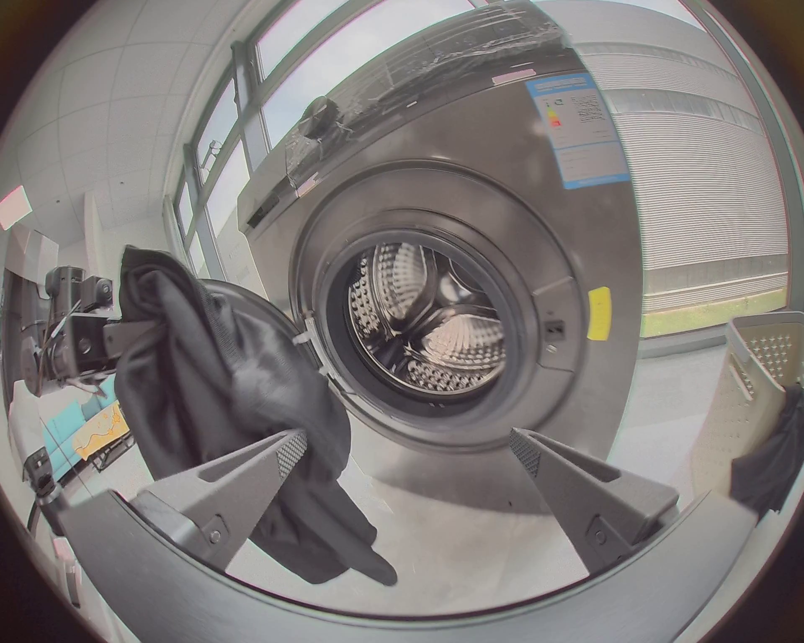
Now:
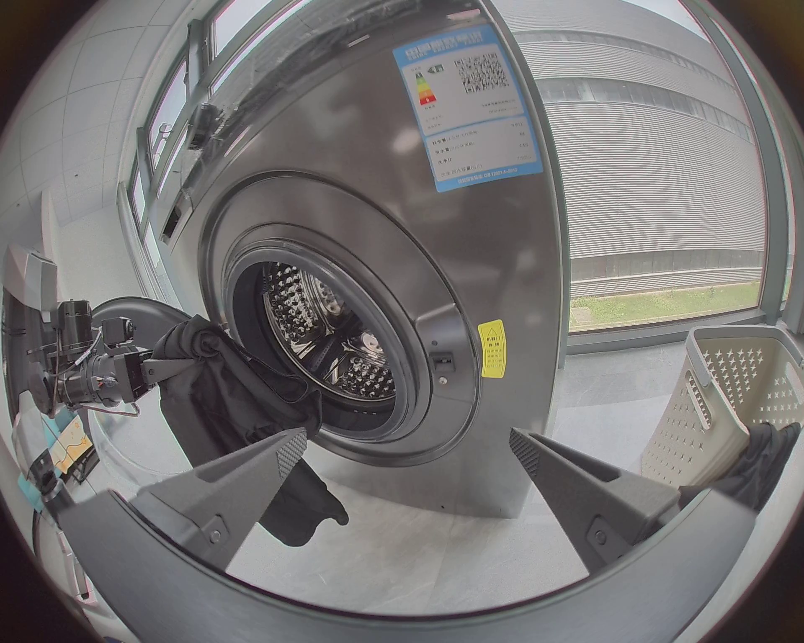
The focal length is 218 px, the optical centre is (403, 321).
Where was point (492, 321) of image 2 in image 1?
[601, 288]
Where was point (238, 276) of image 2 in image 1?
[345, 261]
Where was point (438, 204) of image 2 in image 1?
[564, 197]
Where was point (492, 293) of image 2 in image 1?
[600, 266]
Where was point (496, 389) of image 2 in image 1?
[599, 353]
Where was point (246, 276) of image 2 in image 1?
[350, 263]
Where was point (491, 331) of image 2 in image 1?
[599, 296]
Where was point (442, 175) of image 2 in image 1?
[568, 177]
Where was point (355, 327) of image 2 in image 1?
[419, 329]
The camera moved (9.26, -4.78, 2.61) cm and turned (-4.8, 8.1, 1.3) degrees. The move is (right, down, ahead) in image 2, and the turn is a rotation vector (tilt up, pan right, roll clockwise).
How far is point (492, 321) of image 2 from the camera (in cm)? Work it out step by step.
In image 1: (601, 288)
Lens distortion: too large to triangulate
Depth: about 15.4 cm
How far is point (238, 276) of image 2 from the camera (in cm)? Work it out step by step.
In image 1: (345, 261)
Lens distortion: too large to triangulate
Depth: about 23.7 cm
